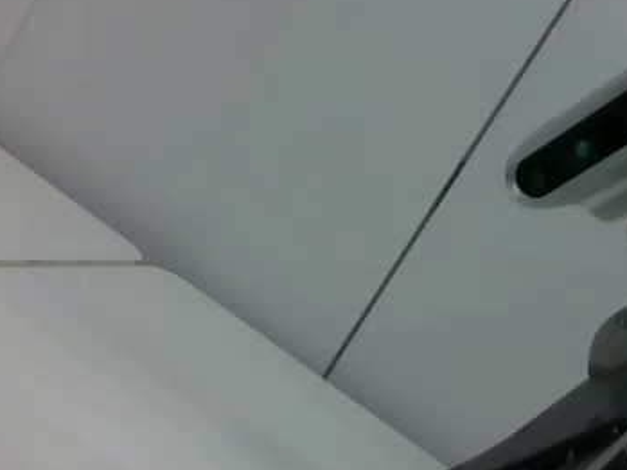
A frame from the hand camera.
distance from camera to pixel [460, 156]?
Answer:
~33.7 in.
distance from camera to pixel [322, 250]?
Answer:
~34.9 in.
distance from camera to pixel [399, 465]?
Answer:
~30.2 in.
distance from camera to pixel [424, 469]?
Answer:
~31.4 in.
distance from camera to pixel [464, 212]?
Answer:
~33.7 in.
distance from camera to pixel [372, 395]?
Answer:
~34.4 in.
